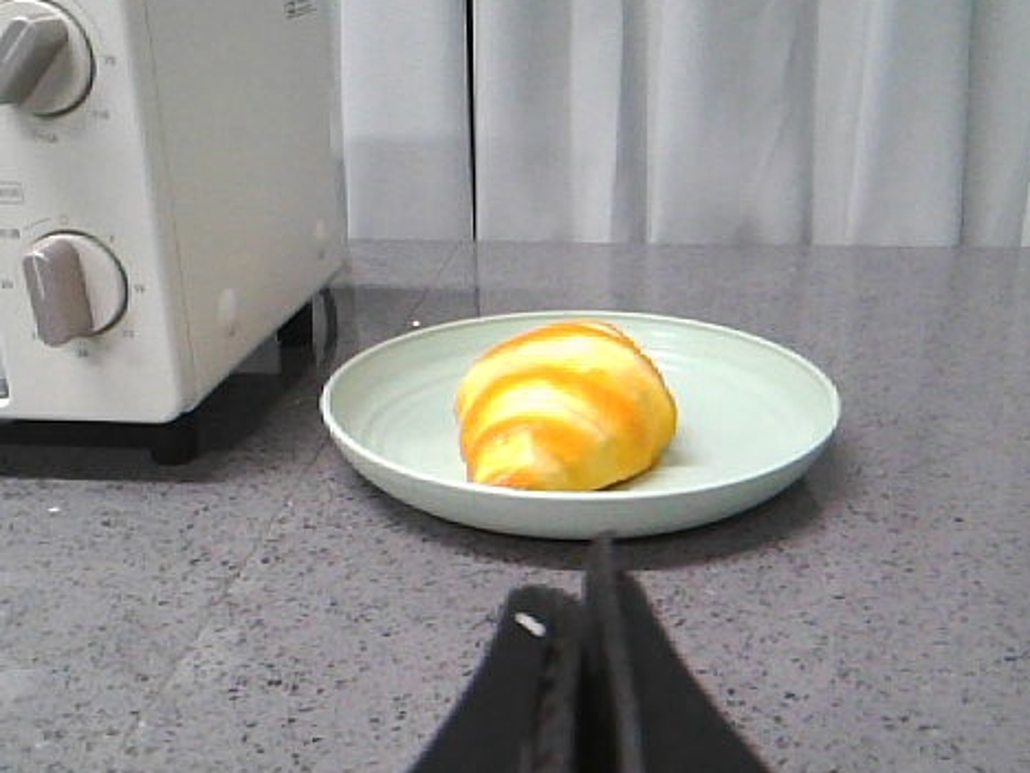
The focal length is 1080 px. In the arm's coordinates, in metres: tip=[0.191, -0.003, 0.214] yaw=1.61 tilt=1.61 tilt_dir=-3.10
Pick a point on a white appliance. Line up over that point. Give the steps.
White appliance: pixel (102, 183)
Going straight down, the gripper lands: below the picture
Offset right in the picture ≈ -0.152 m
Offset up in the picture ≈ 0.253 m
Picture right, in the arm's axes = (cos(yaw), sin(yaw)) = (cos(1.61), sin(1.61)) = (-0.039, 0.999)
Picture up, in the arm's axes = (-sin(yaw), cos(yaw)) = (-0.999, -0.039)
Move = offset right · picture right + offset up · picture up = -0.152 · (-0.039, 0.999) + 0.253 · (-0.999, -0.039) = (-0.247, -0.162) m
New position = tip + move = (0.191, -0.003) + (-0.247, -0.162) = (-0.056, -0.165) m
Length of the move = √((-0.247)² + (-0.162)²) = 0.295 m
Lined up before moving (within 0.02 m)? 0.295 ≥ 0.02, so no
